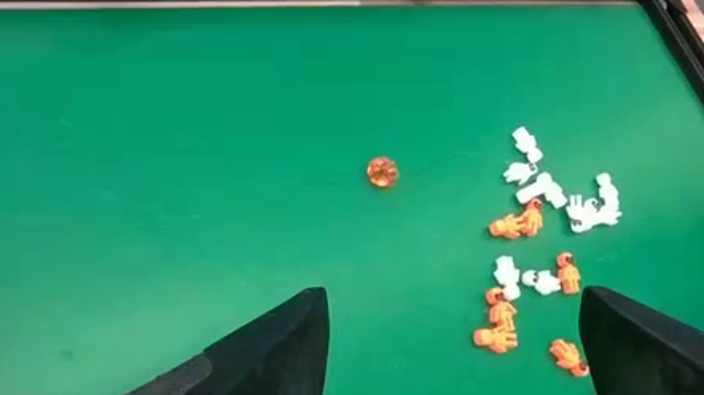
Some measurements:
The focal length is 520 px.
### Distance of the point at 37,182 from the lens?
(1) 29.4 cm
(2) 18.7 cm
1

### Distance of the point at 424,8 from the lens?
(1) 211.4 cm
(2) 438.2 cm
(3) 102.0 cm
(4) 49.2 cm
4

### Distance of the point at 477,31 from the lens?
(1) 51.3 cm
(2) 73.9 cm
1

### Distance of the point at 169,250 from the lens?
(1) 14.0 cm
(2) 3.0 cm
(3) 30.5 cm
(4) 6.4 cm
3

### Distance of the point at 644,362 from the lens?
(1) 7.6 cm
(2) 4.2 cm
1

### Distance of the point at 696,309 from the lens?
(1) 275.7 cm
(2) 153.8 cm
(3) 47.9 cm
(4) 85.9 cm
3

